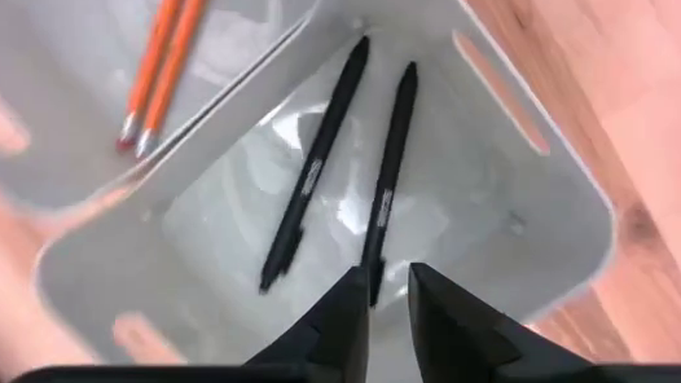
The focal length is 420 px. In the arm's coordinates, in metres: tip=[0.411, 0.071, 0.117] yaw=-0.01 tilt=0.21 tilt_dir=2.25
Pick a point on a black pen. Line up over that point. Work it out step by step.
Black pen: at (289, 232)
Where the gripper would land: (396, 203)
Gap right in the picture: about -0.057 m
Gap up in the picture: about -0.015 m
Picture right, in the arm's axes = (cos(yaw), sin(yaw)) = (cos(-0.01), sin(-0.01)) = (1.000, -0.010)
Picture up, in the arm's axes = (-sin(yaw), cos(yaw)) = (0.010, 1.000)
Move = gap right * picture right + gap up * picture up = -0.057 * (1.000, -0.010) + (-0.015) * (0.010, 1.000) = (-0.057, -0.014) m
New position = tip + move = (0.411, 0.071) + (-0.057, -0.014) = (0.354, 0.057) m
Length of the move = sqrt((-0.057)^2 + (-0.014)^2) = 0.059 m
Lined up already (within 0.02 m)? 0.059 >= 0.02, so no
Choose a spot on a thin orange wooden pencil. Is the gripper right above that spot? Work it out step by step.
Thin orange wooden pencil: at (163, 26)
Where the gripper would land: (396, 203)
Gap right in the picture: about -0.117 m
Gap up in the picture: about 0.092 m
Picture right, in the arm's axes = (cos(yaw), sin(yaw)) = (cos(-0.01), sin(-0.01)) = (1.000, -0.010)
Picture up, in the arm's axes = (-sin(yaw), cos(yaw)) = (0.010, 1.000)
Move = gap right * picture right + gap up * picture up = -0.117 * (1.000, -0.010) + 0.092 * (0.010, 1.000) = (-0.116, 0.093) m
New position = tip + move = (0.411, 0.071) + (-0.116, 0.093) = (0.295, 0.164) m
Length of the move = sqrt((-0.116)^2 + 0.093^2) = 0.149 m
Lined up (within 0.02 m)? 0.149 >= 0.02, so no
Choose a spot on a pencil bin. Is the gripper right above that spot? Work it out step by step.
Pencil bin: at (502, 216)
Where the gripper would land: (396, 203)
Gap right in the picture: about 0.056 m
Gap up in the picture: about -0.005 m
Picture right, in the arm's axes = (cos(yaw), sin(yaw)) = (cos(-0.01), sin(-0.01)) = (1.000, -0.010)
Picture up, in the arm's axes = (-sin(yaw), cos(yaw)) = (0.010, 1.000)
Move = gap right * picture right + gap up * picture up = 0.056 * (1.000, -0.010) + (-0.005) * (0.010, 1.000) = (0.056, -0.006) m
New position = tip + move = (0.411, 0.071) + (0.056, -0.006) = (0.467, 0.065) m
Length of the move = sqrt(0.056^2 + (-0.006)^2) = 0.056 m
Lined up (within 0.02 m)? 0.056 >= 0.02, so no
